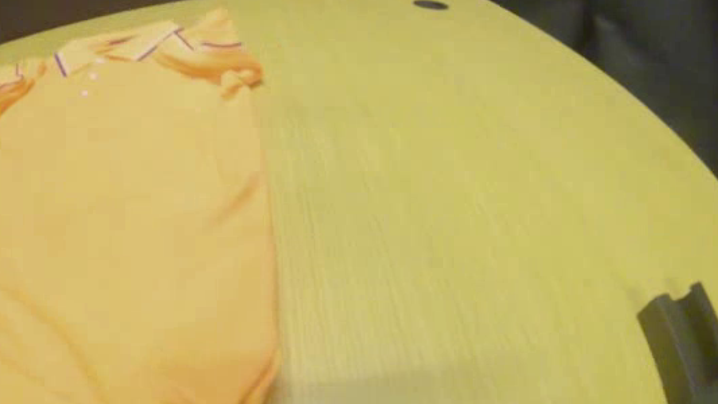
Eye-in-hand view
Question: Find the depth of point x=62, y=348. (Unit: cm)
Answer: Around 16.5cm

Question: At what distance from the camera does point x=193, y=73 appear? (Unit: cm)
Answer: Around 37.6cm

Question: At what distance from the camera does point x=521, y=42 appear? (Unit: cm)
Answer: Around 51.2cm

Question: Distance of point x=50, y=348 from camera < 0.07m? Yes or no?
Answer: No

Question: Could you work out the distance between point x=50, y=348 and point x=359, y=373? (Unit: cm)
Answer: Around 15.6cm

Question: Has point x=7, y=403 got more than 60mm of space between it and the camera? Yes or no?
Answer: Yes

